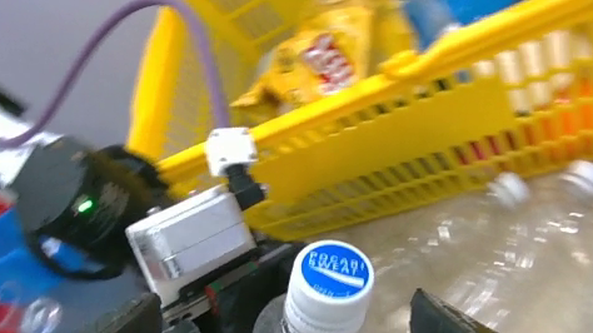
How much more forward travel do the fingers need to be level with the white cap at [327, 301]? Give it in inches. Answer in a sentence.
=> Measured along the approach axis, the fingertips are short of the white cap at [327, 301] by 0.4 inches.
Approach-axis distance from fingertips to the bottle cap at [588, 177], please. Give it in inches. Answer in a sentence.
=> The gripper's remaining advance to be level with the bottle cap at [588, 177] is 9.0 inches.
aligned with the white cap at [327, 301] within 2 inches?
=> yes
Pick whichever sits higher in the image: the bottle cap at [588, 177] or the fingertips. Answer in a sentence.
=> The bottle cap at [588, 177] is higher in the image.
